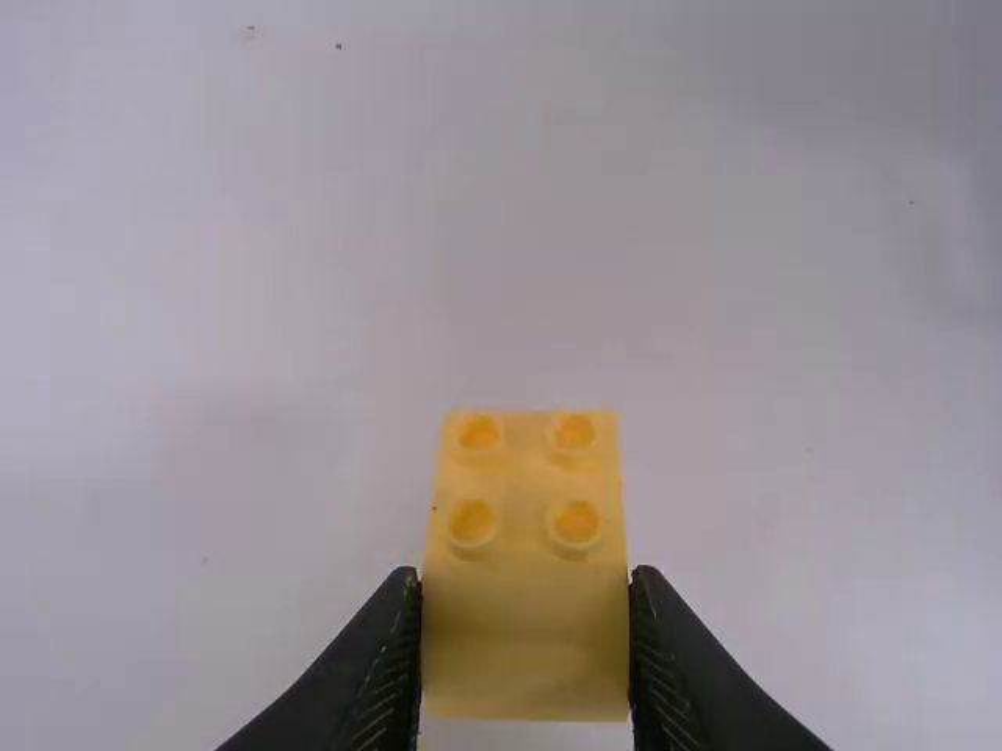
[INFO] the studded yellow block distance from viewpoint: 0.090 m
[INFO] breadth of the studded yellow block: 0.030 m
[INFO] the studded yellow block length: 0.047 m
